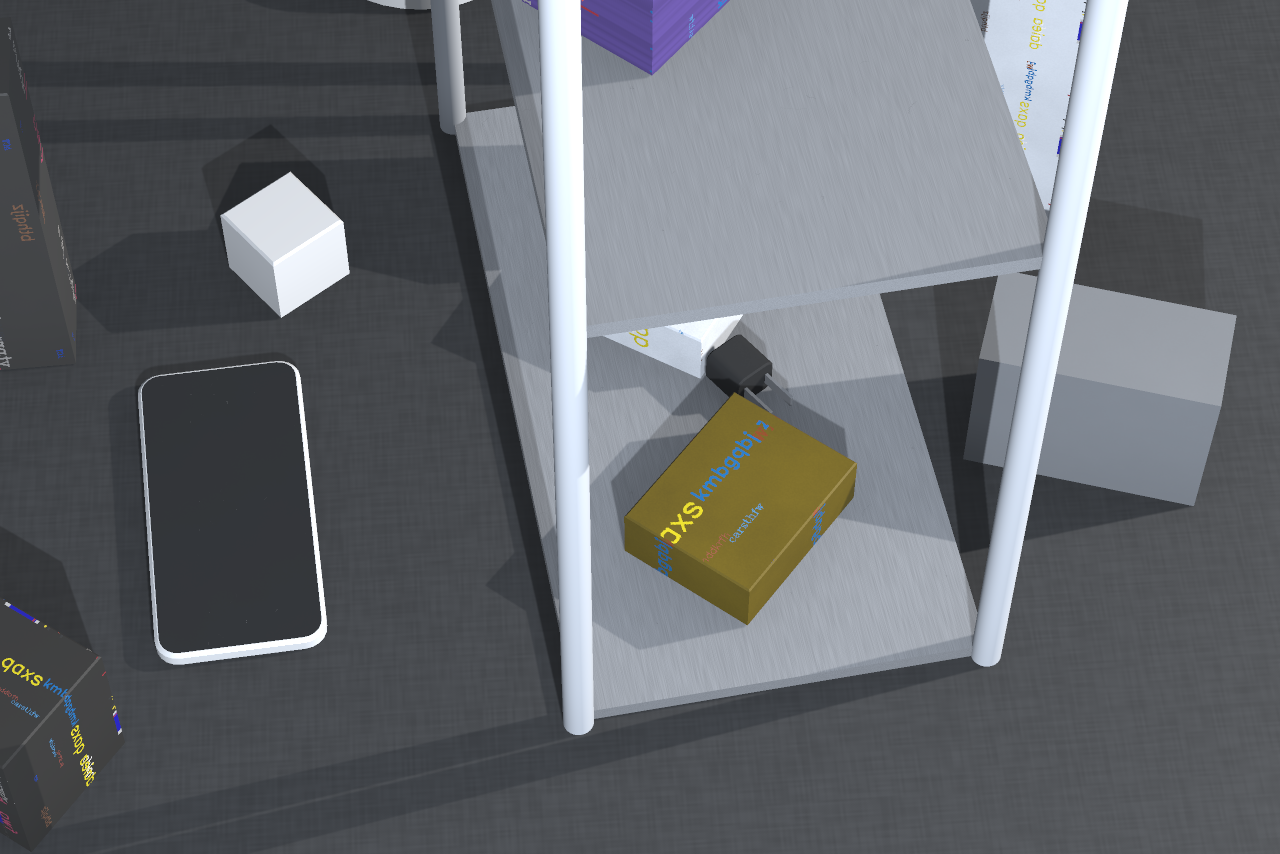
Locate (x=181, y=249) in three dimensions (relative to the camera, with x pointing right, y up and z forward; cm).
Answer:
(-22.1, 8.6, 143.9)

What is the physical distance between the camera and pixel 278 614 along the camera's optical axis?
1.31 metres

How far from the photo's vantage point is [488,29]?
1523 mm

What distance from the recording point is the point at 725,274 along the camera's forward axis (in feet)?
3.53

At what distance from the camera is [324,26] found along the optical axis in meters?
1.52

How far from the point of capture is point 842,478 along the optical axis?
131.8 centimetres

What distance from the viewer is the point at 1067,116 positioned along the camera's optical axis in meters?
1.02

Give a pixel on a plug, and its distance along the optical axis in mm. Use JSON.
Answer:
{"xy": [743, 371], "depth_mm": 1364}

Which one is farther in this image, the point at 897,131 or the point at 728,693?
the point at 728,693

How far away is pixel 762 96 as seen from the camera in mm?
1126

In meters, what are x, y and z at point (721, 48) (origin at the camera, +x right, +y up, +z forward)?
(0.031, 0.145, 1.140)

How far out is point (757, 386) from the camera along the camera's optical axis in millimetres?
1374

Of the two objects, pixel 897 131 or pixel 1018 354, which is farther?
pixel 1018 354

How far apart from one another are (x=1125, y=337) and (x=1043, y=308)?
223 millimetres

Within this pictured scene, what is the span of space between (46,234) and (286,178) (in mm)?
131

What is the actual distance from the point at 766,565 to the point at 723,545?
21 millimetres

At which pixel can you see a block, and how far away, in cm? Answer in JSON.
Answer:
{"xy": [1109, 389], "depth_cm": 130.0}

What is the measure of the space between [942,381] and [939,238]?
0.31m

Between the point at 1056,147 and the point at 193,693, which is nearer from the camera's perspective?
the point at 193,693
